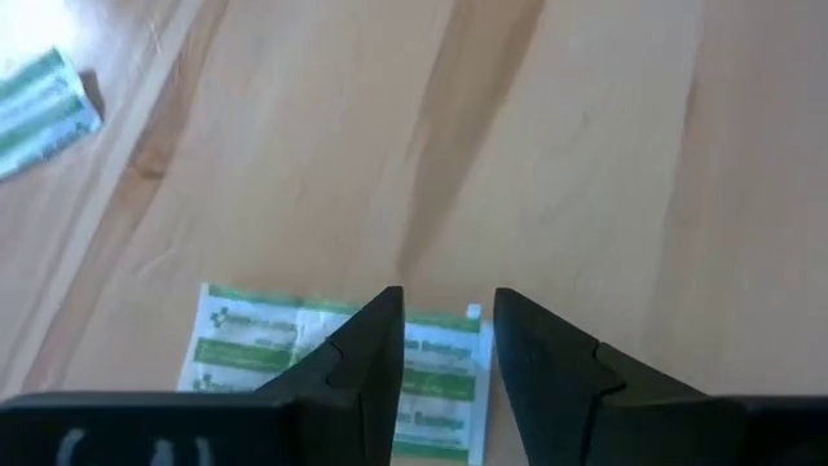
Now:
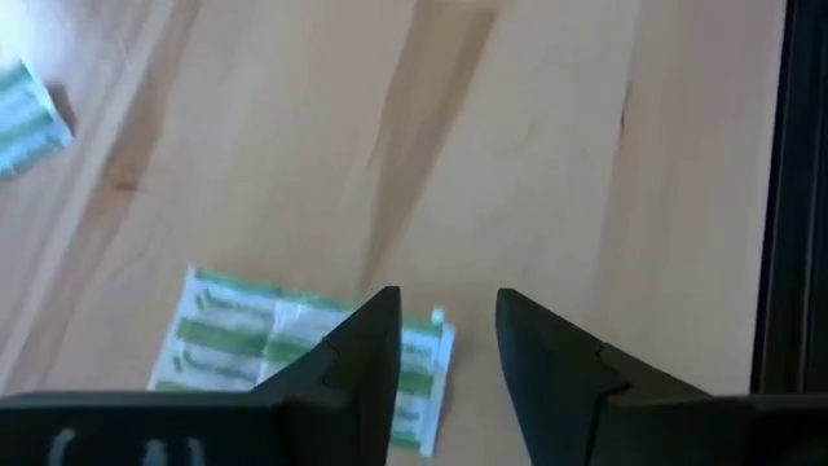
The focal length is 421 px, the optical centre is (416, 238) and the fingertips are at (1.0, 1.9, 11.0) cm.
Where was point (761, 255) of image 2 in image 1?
out of view
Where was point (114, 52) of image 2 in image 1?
[145, 37]
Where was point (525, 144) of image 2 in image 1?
[578, 139]
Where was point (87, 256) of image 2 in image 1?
[112, 246]
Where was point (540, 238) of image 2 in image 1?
[594, 237]
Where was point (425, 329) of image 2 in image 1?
[460, 329]
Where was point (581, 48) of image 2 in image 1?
[640, 39]
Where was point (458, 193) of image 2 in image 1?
[502, 189]
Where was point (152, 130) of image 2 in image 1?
[181, 116]
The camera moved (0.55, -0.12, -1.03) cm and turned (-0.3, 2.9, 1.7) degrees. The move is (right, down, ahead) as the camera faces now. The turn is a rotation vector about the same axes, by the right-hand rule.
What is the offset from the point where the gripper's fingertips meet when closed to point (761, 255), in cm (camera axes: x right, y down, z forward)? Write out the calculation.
Match in image 1: out of view, so can't triangulate
Depth by eye ≈ 14.1 cm
Right of the camera = (x - centre x) × depth / focal length = (761 - 416) × 14.1 / 421 = 11.6 cm
Down from the camera = (y - centre y) × depth / focal length = (255 - 238) × 14.1 / 421 = 0.6 cm
From the fingertips = (right, down, depth) - fingertips = (11.6, 0.6, 14.1) - (1.0, 1.9, 11.0) = (10.6, -1.3, 3.1) cm
Would closing now pinch that exact spot? no
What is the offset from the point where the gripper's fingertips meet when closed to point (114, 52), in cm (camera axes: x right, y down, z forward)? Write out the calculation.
Match in image 1: (145, 37)
Lens distortion: small
Corrected for the turn = (145, 37) rotated by (0.3, -2.9, -1.7) degrees = (107, 36)
Shift in y = 36 - 52 = -16 px
Pixels from centre = 36 - 238 = -202 px
Depth = (focal length × move down - pixels from centre × move ahead) / shift = (421 × (-0.12) - (-202) × (-1.03)) / (-16) = (-50.52 - 208.06) / (-16) = -258.58 / (-16) = 16.2 cm
Right of the camera ≈ -11.8 cm
Down from the camera ≈ -7.2 cm
From the fingertips = (right, down, depth) - fingertips = (-11.8, -7.2, 16.2) - (1.0, 1.9, 11.0) = (-12.8, -9.1, 5.2) cm
Would closing now pinch that exact spot? no
